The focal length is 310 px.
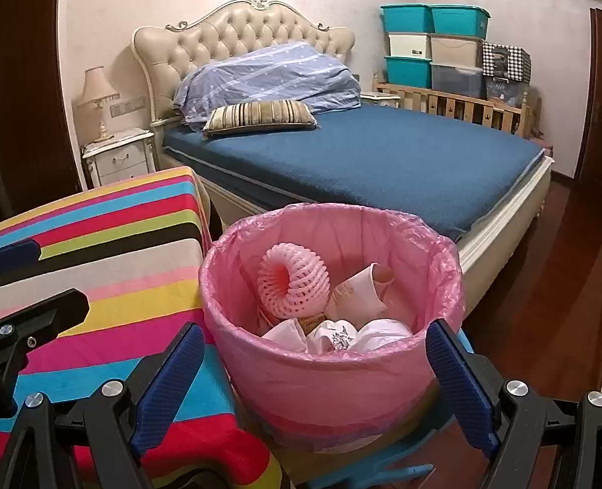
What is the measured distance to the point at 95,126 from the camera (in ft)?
5.181

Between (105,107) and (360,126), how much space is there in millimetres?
1679

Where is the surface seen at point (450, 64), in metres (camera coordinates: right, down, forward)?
(1.443, -1.770, 2.390)

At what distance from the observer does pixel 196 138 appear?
149.6cm

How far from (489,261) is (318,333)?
705 millimetres

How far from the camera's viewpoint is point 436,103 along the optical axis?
8.897ft

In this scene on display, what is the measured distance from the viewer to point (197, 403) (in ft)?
0.588

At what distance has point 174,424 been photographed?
16.2 cm

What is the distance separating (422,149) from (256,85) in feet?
3.686

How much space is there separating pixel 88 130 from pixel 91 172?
0.376 m

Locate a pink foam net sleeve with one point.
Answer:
(294,282)

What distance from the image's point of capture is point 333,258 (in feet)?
1.276

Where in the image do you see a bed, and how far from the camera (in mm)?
[364,163], 946 mm

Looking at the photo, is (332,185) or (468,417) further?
(332,185)

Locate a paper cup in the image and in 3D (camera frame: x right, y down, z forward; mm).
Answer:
(362, 293), at (66, 53, 325)

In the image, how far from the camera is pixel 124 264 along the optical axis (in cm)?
31.7

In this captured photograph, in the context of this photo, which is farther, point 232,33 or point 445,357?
point 232,33

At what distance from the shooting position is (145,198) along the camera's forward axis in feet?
1.561

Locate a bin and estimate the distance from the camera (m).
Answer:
[333, 363], 0.174 m

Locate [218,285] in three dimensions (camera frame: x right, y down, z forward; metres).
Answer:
(-0.074, 0.036, 0.269)
